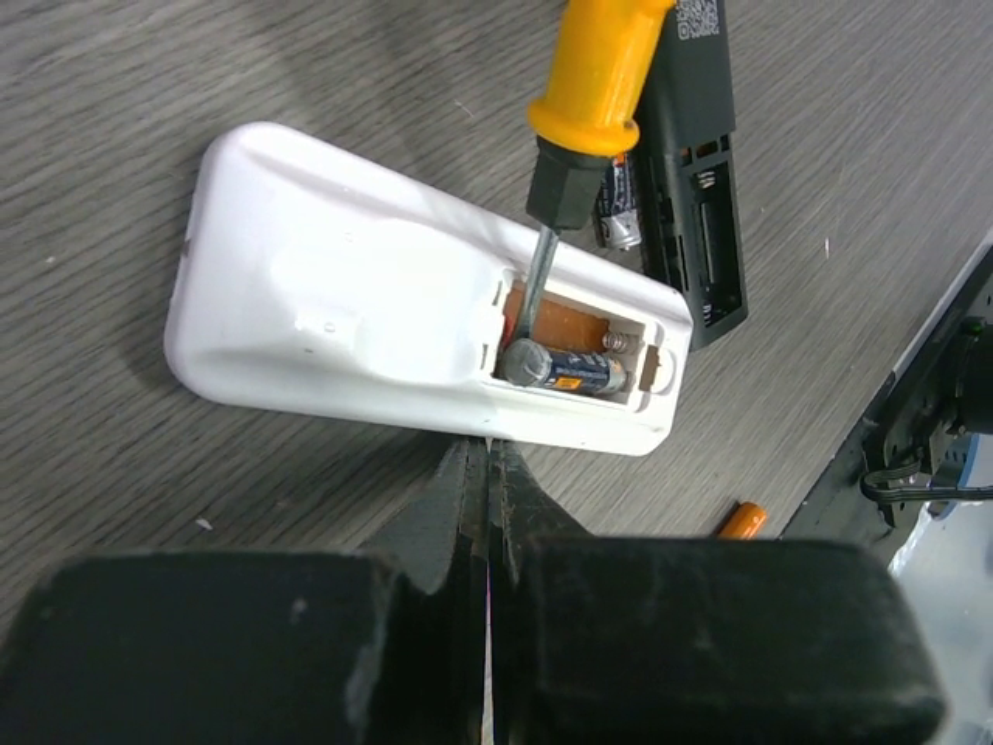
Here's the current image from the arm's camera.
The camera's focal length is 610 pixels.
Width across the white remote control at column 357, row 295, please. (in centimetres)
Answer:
I'd say 4.7 centimetres.
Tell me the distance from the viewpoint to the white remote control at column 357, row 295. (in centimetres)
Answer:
10.9 centimetres.
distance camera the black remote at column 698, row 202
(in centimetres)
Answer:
Looks like 18.2 centimetres.
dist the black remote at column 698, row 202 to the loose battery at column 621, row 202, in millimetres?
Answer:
roughly 30 millimetres
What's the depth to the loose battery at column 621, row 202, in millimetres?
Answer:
Approximately 168 millimetres.
